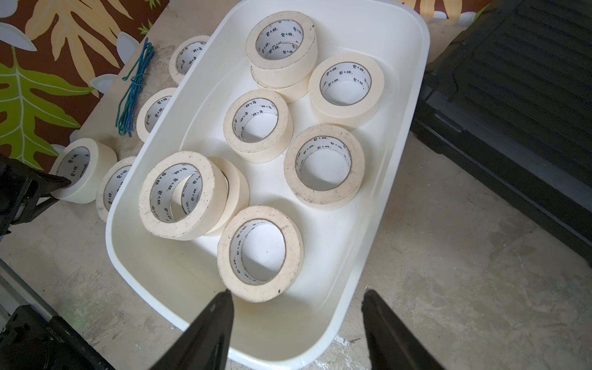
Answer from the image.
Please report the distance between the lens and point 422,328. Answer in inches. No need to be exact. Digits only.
10
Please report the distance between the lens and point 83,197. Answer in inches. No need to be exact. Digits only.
15
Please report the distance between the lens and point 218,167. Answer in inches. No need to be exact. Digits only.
13
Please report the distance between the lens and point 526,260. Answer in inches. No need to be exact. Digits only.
10
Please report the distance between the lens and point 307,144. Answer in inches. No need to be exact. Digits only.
13
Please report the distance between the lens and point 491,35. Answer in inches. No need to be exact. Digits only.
10
